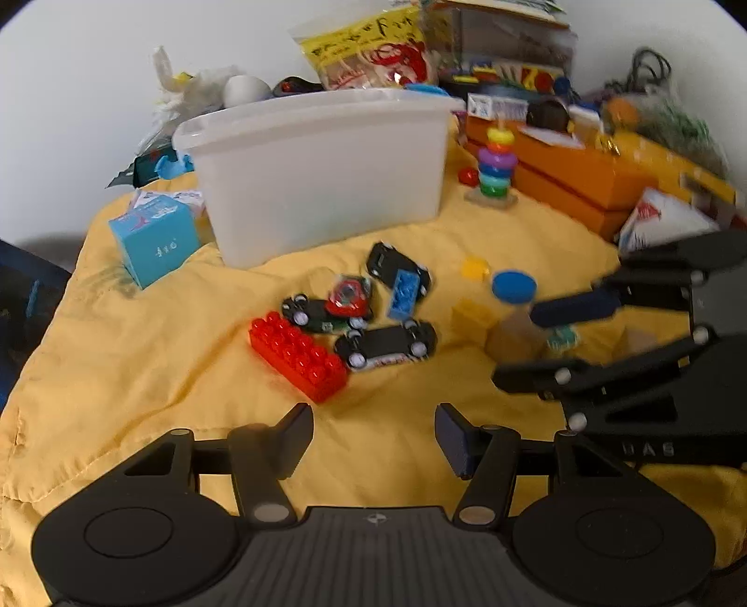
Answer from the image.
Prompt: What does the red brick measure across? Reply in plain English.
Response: Best guess: 3 cm.

